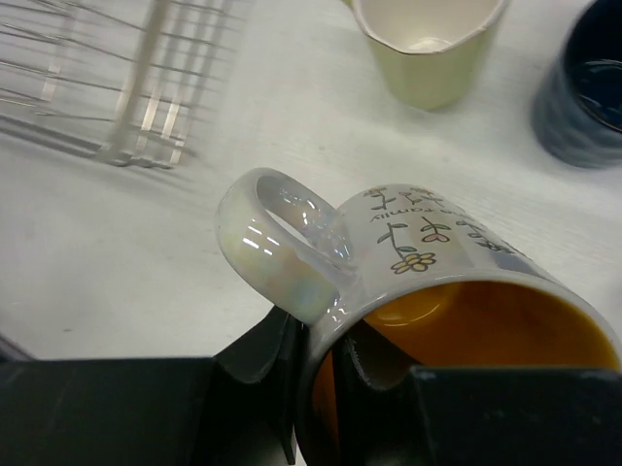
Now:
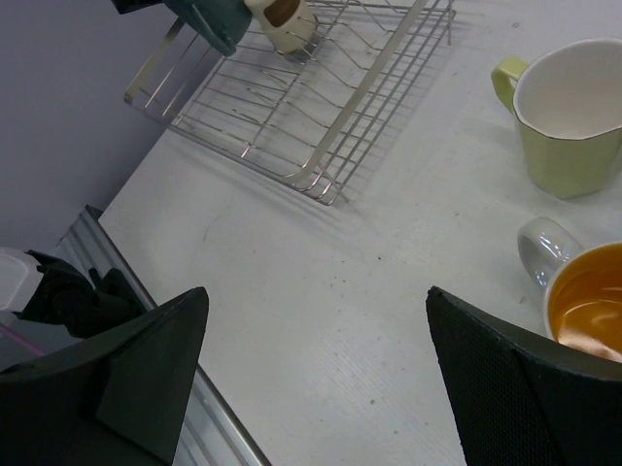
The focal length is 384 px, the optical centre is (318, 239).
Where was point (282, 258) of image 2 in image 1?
[136, 241]
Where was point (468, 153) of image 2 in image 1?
[320, 70]
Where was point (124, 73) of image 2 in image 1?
out of view
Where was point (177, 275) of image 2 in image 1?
[10, 290]
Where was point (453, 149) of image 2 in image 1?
[302, 68]
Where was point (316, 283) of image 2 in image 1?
[184, 262]
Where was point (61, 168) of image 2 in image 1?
out of view
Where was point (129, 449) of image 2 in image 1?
on the gripper
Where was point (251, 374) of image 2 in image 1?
hidden
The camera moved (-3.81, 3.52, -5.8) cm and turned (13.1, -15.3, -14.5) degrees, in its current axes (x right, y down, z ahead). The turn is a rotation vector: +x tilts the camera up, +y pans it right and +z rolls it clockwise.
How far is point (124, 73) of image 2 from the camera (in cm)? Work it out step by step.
Match in image 1: out of view, so can't triangulate
Depth ≈ 64.7 cm
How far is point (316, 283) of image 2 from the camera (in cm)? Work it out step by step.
Match in image 1: (184, 262)
Lens distortion: small
Corrected for the turn = (184, 262) rotated by (-13.1, 15.3, 14.5) degrees = (276, 327)
Parallax in y = 327 - 283 = 44 px
Pixels from centre = 327 - 239 = 88 px
Depth = (focal length × move down - pixels from centre × move ahead) / parallax = (384 × 3.52 - 88 × (-5.8)) / 44 = (1351.68 - (-510.4)) / 44 = 1862.08 / 44 = 42.3 cm
